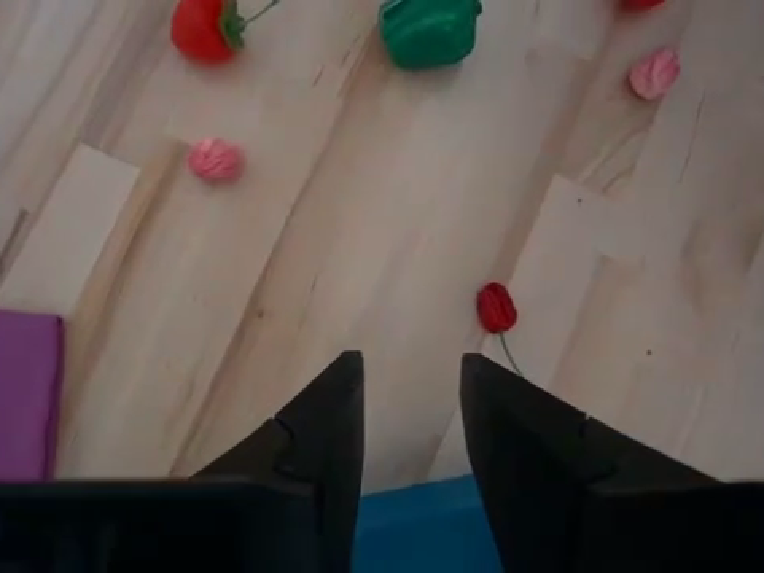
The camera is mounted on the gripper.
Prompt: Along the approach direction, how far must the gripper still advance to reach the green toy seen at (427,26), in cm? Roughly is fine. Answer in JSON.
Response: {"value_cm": 23}

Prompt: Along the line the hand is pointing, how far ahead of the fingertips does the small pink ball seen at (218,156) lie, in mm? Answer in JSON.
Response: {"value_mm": 211}

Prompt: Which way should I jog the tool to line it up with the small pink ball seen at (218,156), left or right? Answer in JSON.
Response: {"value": "left"}

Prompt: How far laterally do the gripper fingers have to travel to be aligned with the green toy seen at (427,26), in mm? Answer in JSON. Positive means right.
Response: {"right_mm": 25}

